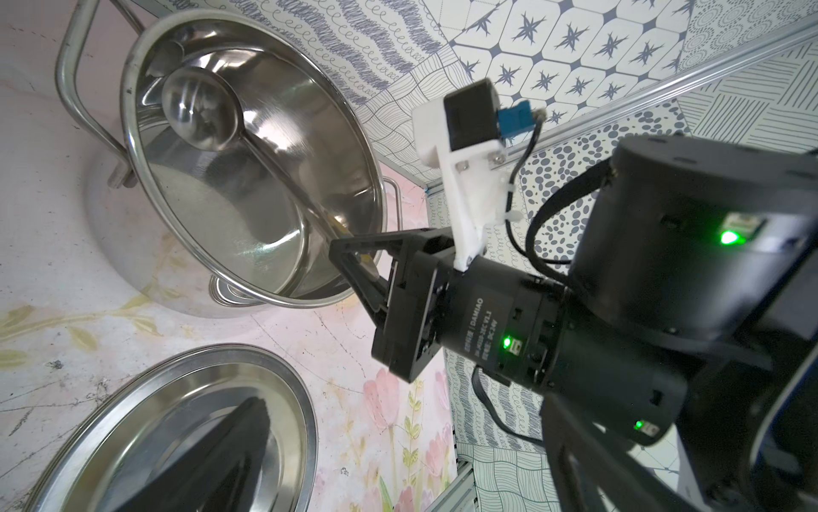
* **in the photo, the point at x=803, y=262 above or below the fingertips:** above
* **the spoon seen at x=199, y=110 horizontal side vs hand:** left
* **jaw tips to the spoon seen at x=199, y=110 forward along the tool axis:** 250 mm
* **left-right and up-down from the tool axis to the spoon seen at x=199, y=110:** 202 mm to the left; 75 mm up
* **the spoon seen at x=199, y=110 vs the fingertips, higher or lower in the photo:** higher
